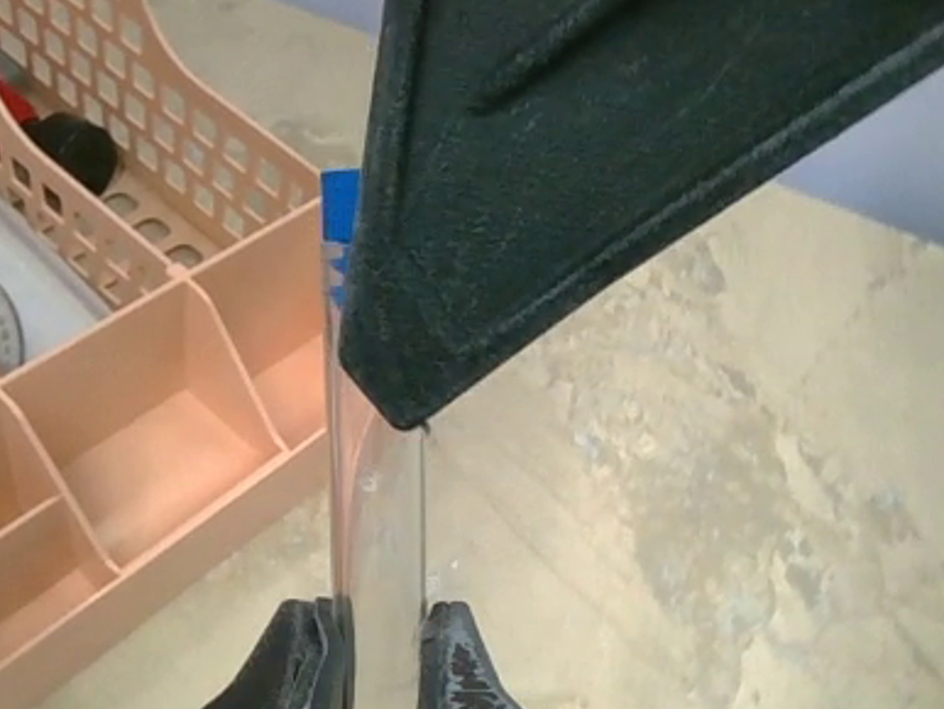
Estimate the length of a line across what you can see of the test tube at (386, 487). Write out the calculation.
Actual span ~ 1.2 cm
Endpoints: (332, 489), (425, 487)
Span in pixels = sqrt((425 - 332)**2 + (489 - 487)**2) = 93 px
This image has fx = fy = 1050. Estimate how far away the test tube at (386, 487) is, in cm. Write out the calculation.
Depth = focal length * actual span / span in pixels = 1050 * 1.2 / 93 = 13.5 cm
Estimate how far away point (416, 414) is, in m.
0.119
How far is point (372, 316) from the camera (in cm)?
11.5
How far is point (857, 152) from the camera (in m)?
0.635
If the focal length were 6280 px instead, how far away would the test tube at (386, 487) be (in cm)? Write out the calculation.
Depth = focal length * actual span / span in pixels = 6280 * 1.2 / 93 = 81.0 cm
